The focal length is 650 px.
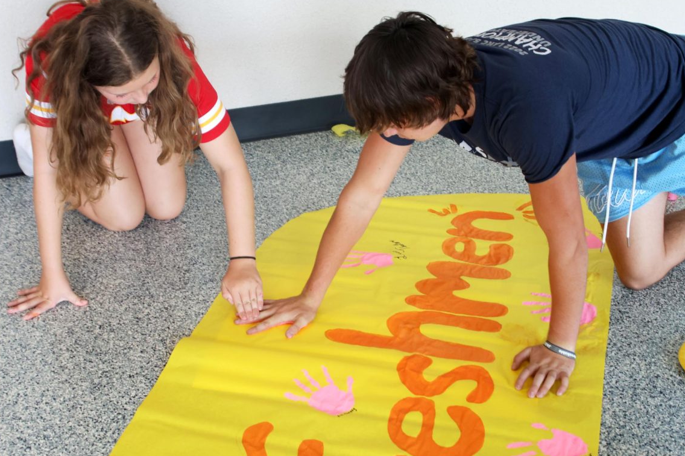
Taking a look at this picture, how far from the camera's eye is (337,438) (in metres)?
0.99

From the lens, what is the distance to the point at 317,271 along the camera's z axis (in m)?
1.21

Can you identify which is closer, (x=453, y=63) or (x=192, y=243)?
(x=453, y=63)

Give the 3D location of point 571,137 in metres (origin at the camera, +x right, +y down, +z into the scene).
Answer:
(0.31, -0.12, 0.87)

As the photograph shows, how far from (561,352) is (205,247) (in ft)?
2.72

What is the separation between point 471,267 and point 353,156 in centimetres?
68

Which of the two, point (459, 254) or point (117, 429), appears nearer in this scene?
point (117, 429)

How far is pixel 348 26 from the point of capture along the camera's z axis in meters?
1.94

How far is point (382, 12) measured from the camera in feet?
6.38

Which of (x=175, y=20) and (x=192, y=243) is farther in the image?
(x=175, y=20)

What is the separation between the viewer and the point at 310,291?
123 cm

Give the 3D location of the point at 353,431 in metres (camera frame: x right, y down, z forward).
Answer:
(0.02, 0.31, 1.00)

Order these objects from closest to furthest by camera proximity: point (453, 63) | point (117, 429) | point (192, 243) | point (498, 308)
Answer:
1. point (453, 63)
2. point (117, 429)
3. point (498, 308)
4. point (192, 243)

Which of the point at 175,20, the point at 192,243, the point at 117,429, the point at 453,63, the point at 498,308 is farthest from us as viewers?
the point at 175,20

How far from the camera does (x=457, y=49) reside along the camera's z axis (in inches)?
34.1

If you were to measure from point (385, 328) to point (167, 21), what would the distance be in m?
0.67

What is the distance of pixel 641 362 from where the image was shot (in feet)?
3.74

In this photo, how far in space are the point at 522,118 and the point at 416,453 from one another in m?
0.51

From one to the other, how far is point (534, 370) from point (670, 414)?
0.73 ft

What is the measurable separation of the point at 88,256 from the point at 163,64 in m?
0.60

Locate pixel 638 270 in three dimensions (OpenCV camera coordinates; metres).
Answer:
(0.58, 0.08, 1.28)

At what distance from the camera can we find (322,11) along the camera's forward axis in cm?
191

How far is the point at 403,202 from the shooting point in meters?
1.63
